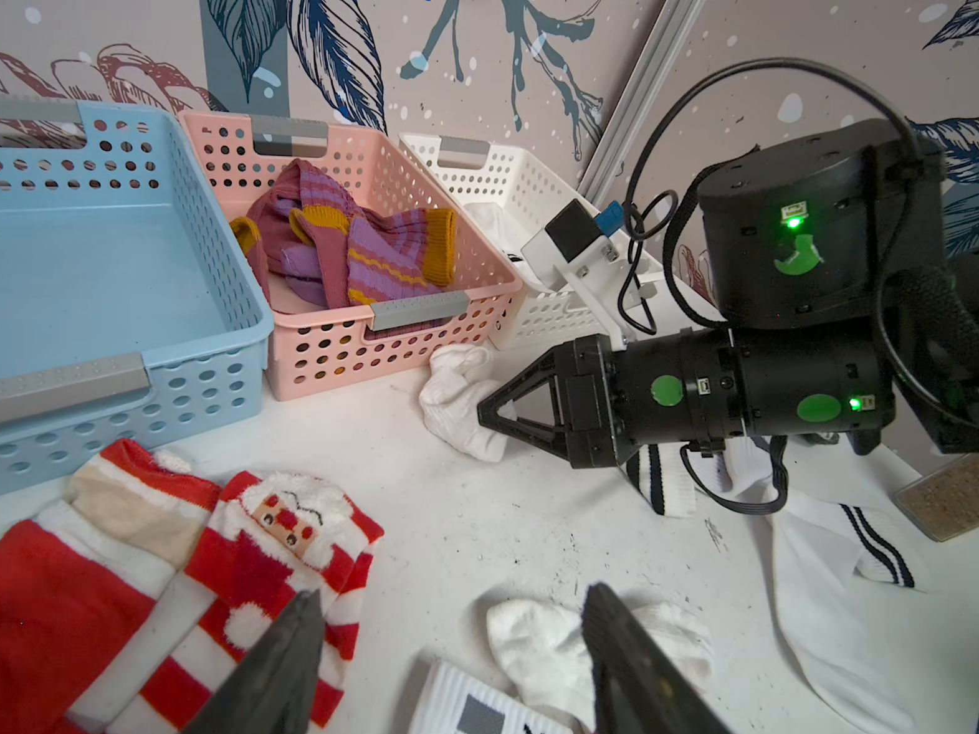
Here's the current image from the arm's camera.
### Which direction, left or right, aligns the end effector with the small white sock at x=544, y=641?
Right.

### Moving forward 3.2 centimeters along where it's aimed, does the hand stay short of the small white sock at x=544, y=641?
Yes.

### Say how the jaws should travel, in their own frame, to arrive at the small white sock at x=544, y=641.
5.2 centimeters to the right, then 13.7 centimeters down, then 7.6 centimeters forward.

